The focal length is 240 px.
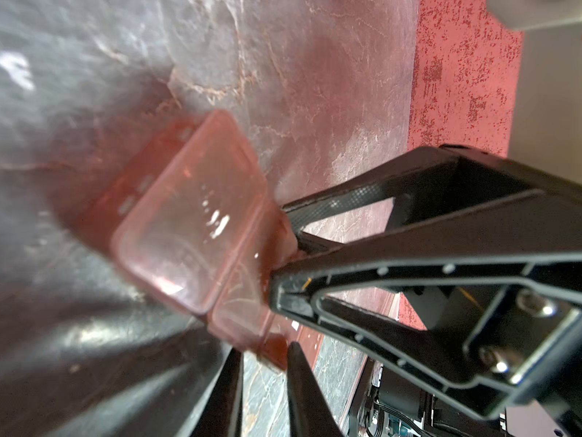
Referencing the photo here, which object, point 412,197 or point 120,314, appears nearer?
point 120,314

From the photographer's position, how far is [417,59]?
533mm

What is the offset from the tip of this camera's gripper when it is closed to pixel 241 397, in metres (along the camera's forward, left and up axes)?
(-0.012, 0.006, -0.006)

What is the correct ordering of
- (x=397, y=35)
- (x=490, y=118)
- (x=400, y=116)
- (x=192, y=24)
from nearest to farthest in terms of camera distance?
(x=192, y=24), (x=397, y=35), (x=400, y=116), (x=490, y=118)

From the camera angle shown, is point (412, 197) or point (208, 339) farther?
point (412, 197)

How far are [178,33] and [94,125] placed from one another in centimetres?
3.6

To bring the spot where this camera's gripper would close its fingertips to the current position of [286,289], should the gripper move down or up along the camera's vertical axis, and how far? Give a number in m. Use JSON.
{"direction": "up", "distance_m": 0.029}

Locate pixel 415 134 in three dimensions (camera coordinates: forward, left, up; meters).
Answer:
(0.567, -0.268, 0.172)

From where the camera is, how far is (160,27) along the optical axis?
0.203 ft

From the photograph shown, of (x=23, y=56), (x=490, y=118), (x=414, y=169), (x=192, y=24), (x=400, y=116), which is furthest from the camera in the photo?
(x=490, y=118)

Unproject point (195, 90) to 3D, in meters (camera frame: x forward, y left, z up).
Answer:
(0.073, 0.030, 0.037)

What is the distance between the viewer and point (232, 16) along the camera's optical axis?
0.084 metres

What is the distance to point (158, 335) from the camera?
0.070 meters

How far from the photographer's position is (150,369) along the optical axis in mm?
69

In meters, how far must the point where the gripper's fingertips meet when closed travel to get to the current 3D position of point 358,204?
0.068

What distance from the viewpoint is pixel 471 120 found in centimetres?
51.9

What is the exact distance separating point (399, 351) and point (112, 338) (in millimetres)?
87

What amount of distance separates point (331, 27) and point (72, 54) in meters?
0.153

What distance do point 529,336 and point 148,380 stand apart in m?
0.110

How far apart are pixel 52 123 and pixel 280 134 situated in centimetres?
8.7

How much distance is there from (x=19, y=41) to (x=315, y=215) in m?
0.091

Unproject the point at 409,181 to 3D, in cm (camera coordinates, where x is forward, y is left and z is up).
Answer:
(10.5, -4.7, 1.4)

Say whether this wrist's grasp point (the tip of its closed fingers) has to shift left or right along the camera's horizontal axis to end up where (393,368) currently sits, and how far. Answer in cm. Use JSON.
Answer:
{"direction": "right", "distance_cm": 4.7}

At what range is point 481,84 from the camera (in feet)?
1.638

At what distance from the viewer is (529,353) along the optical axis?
0.077m

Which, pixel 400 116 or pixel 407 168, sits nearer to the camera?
pixel 407 168

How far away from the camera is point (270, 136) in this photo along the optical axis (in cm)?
11.1
